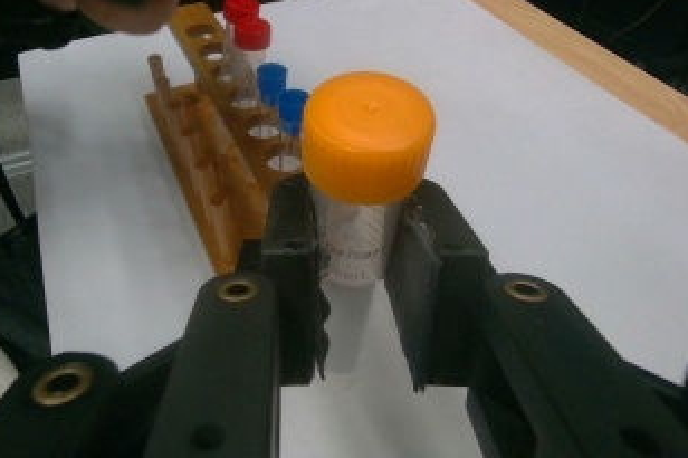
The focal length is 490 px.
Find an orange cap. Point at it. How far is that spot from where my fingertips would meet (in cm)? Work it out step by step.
Where the fingertips would meet: pixel (343, 217), depth ≈ 11.2 cm
Orange cap: pixel (369, 115), depth ≈ 6.2 cm
Ahead = object depth - fingertip depth = 6.2 - 11.2 = -5.0 cm
Right of the fingertips ≈ -0.1 cm
Down from the fingertips ≈ -1.6 cm
Total distance = √(ahead² + right² + down²) = √((-5.0)² + (-0.1)² + (-1.6)²) = 5.3 cm
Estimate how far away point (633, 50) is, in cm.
143.0
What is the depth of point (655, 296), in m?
0.303
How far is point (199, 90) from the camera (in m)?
0.415
